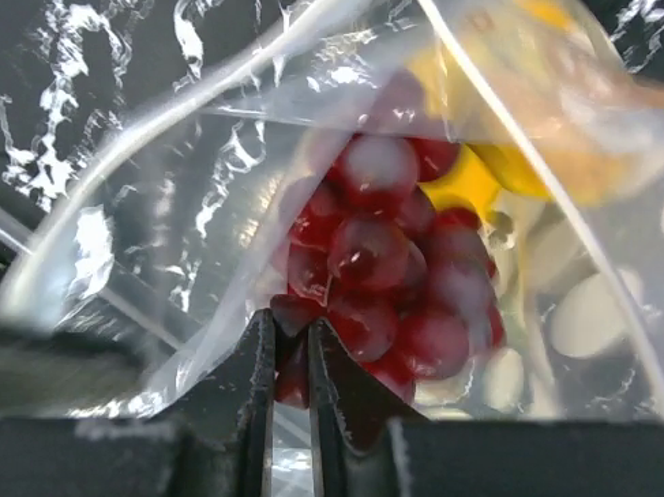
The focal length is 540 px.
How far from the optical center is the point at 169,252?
15.00 inches

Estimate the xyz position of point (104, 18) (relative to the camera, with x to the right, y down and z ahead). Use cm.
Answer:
(-14.9, -15.1, 34.1)

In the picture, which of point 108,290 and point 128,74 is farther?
point 108,290

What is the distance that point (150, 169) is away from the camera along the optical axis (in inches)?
14.37

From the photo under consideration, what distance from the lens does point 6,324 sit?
110 mm

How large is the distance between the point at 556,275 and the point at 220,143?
0.219 meters

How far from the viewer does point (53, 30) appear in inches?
13.98

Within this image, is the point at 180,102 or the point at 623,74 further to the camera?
the point at 180,102

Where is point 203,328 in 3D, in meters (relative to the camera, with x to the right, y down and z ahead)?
(-0.095, 0.060, 0.391)

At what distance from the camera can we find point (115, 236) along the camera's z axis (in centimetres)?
39.1

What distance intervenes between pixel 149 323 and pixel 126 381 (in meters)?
0.293

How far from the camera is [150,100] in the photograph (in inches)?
13.72

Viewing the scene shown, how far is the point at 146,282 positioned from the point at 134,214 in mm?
53

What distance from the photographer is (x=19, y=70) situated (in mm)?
374

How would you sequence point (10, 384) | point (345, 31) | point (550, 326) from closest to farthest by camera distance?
point (10, 384)
point (345, 31)
point (550, 326)

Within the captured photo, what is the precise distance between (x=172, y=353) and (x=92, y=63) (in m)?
0.218

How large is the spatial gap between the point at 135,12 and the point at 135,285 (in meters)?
0.192

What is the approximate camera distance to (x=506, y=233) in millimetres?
309

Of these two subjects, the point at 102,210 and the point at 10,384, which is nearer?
the point at 10,384

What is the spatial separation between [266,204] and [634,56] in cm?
21.4

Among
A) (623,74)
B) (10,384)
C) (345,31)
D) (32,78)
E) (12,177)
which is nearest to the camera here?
(10,384)

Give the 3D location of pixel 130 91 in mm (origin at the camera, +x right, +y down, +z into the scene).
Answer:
(-136, -105, 352)

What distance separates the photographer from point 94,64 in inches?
13.92
